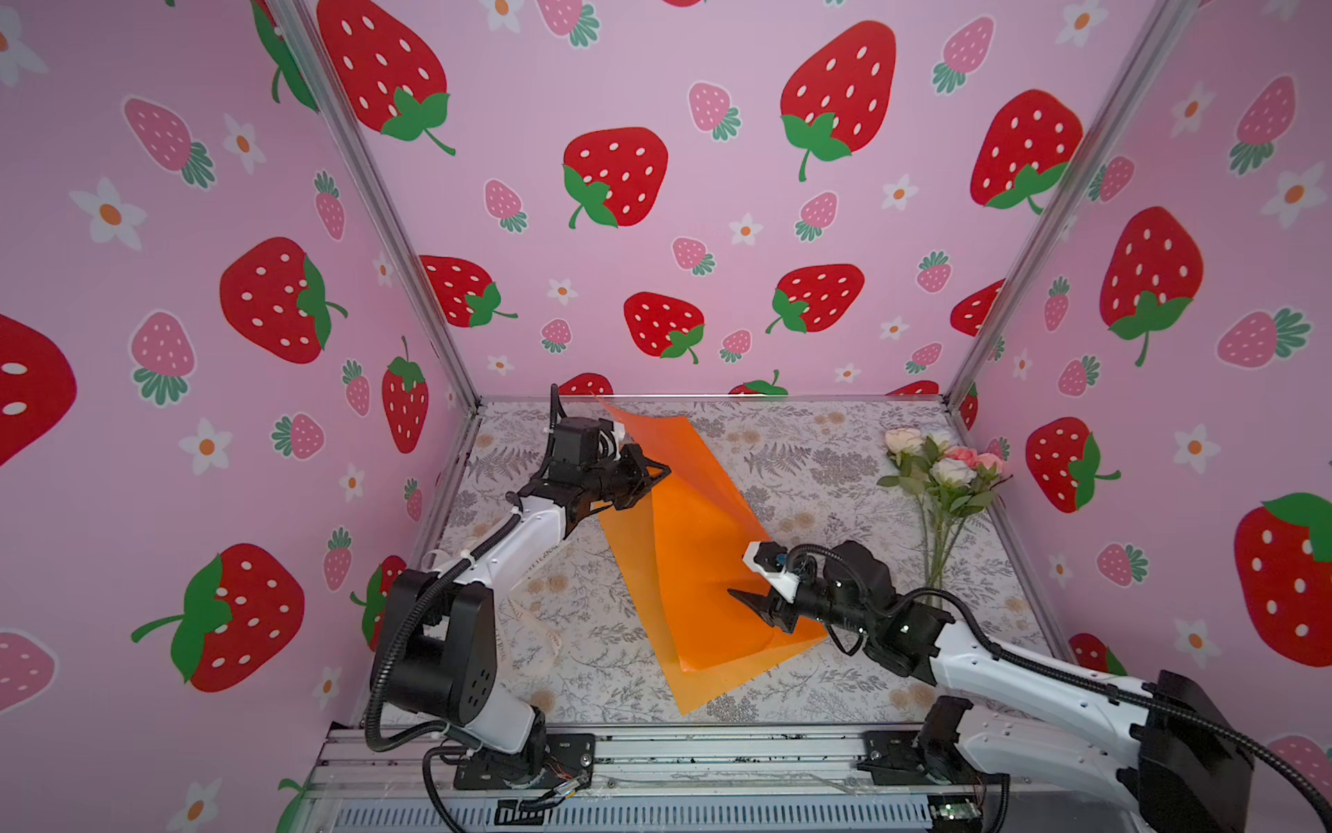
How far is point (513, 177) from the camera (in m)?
0.889
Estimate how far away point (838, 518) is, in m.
1.026
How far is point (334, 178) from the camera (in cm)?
79.9
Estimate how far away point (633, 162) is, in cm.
86.8
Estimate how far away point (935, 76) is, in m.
0.775
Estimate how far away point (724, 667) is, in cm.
78.4
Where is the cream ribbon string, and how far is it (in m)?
(559, 640), 0.861 m
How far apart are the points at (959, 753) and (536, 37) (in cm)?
113.0
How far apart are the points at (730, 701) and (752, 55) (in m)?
0.994
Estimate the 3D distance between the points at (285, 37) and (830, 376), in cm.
112.3
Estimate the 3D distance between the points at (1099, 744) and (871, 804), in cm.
37.0
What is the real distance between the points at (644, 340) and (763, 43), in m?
0.582
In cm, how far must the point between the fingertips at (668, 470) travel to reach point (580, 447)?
21.1
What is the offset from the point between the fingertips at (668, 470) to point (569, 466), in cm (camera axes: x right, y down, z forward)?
-13.1, -1.2, -17.1
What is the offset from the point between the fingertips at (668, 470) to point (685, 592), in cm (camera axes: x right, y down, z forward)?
2.9, 22.4, 4.7
